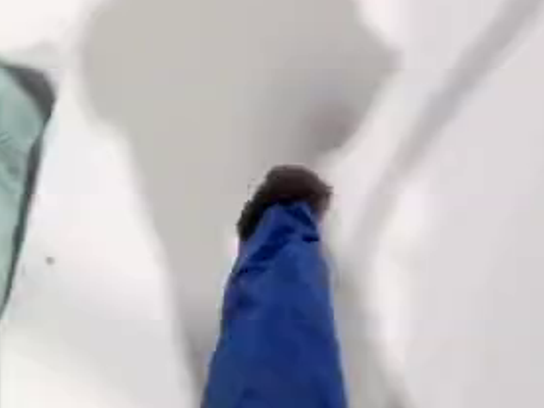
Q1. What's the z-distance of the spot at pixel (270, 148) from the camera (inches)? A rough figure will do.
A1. approx. 11 inches

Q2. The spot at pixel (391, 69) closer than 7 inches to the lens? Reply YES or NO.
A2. NO

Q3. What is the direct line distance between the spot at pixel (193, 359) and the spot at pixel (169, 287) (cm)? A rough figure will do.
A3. approx. 3 centimeters

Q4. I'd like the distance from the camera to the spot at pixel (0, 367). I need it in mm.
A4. approx. 334 millimeters

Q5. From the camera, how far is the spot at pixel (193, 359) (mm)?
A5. approx. 315 millimeters

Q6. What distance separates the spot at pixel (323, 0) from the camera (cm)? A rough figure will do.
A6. approx. 27 centimeters

